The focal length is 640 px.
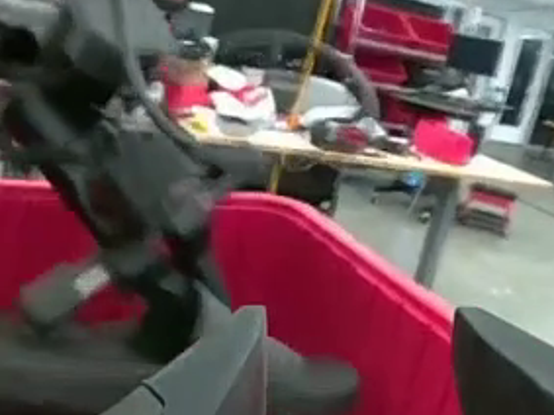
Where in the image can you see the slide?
(139, 365)

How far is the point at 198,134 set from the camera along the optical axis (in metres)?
2.29

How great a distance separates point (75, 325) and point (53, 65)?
0.567 ft

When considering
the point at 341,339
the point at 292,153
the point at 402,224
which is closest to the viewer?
the point at 341,339

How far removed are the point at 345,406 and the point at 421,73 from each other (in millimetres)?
4392

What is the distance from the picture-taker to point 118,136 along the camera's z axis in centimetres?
38.4

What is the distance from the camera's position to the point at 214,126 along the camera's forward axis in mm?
2392

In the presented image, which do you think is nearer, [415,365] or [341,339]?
[415,365]

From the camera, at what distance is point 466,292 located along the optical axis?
3.32 meters

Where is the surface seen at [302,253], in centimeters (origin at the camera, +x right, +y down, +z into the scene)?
(2.3, 4.2, 57.2)

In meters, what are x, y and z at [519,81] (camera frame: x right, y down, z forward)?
(2.208, -1.145, 5.710)

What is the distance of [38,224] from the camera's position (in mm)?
505

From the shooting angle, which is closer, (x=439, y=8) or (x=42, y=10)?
(x=42, y=10)

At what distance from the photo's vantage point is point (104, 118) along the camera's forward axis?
393mm

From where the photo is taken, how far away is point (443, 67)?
4521 mm

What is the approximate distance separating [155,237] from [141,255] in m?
0.01

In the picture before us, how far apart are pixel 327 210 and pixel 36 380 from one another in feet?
9.04

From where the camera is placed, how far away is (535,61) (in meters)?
5.64
